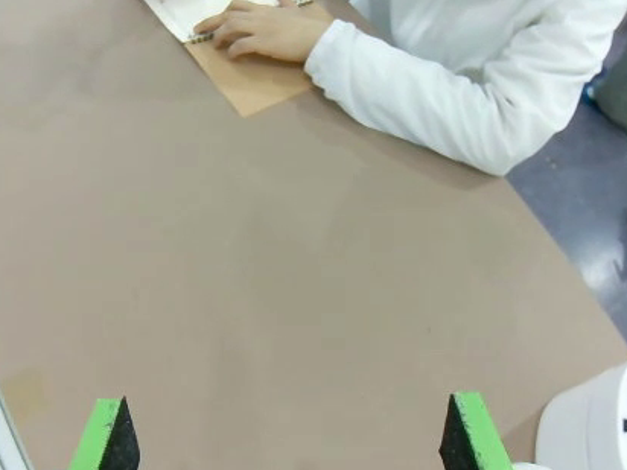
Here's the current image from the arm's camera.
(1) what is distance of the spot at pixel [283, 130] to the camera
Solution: Roughly 62.2 centimeters.
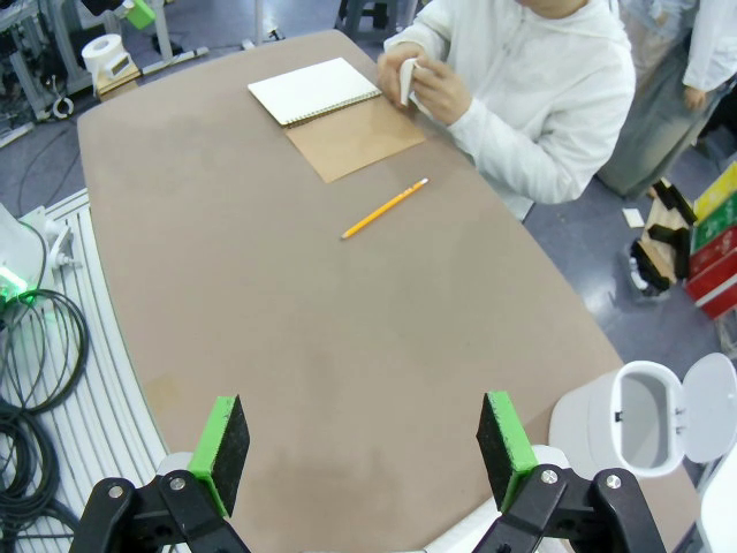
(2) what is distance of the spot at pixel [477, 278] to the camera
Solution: Roughly 58.0 centimeters.
